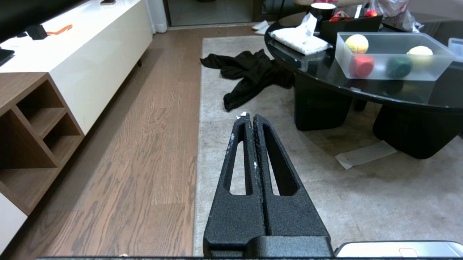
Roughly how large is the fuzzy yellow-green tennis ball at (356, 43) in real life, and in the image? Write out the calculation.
Real span ≈ 5.4 cm
Endpoints: (356, 34), (356, 53)
Span in pixels = 53 - 34 = 19 px
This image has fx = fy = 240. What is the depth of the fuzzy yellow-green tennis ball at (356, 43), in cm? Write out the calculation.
Distance = focal length * real span / span in pixels = 240 * 5.4 / 19 = 68.2 cm
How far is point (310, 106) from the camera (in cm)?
102.3
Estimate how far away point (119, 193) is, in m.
0.910
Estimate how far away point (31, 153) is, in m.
0.788
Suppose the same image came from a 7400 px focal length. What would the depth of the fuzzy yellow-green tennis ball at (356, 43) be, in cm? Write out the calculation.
Distance = focal length * real span / span in pixels = 7400 * 5.4 / 19 = 2103.2 cm
